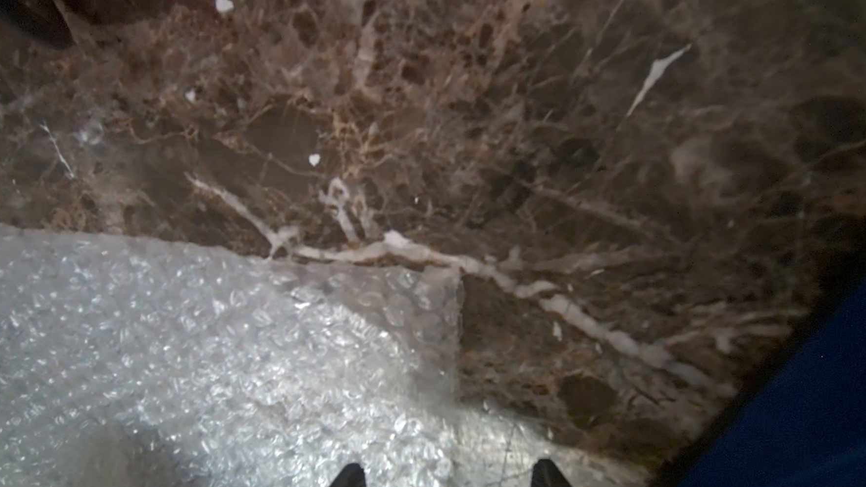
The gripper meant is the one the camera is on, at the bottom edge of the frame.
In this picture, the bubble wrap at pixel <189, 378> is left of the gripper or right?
left
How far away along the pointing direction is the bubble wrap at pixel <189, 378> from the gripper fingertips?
49 millimetres
